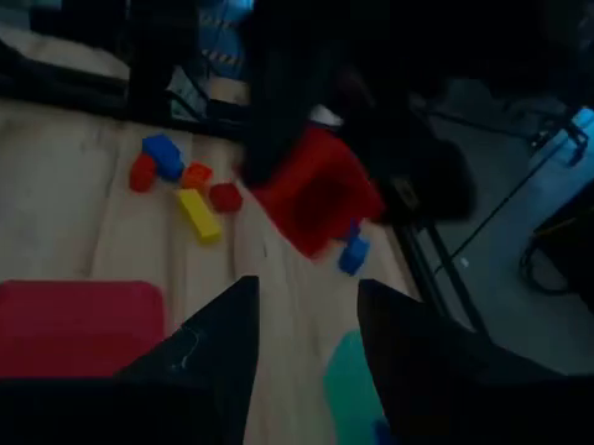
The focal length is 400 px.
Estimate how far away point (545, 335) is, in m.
2.02
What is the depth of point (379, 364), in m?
0.09
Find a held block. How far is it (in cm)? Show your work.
Position in the image: (314, 186)
Opposite edges: (289, 155), (346, 233)
Apparent span = √((346 - 289)² + (233 - 155)²) = 97 px
True span ≈ 3.2 cm
Distance = focal length × true span / apparent span = 400 × 3.2 / 97 = 13.2 cm
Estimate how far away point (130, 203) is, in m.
0.47
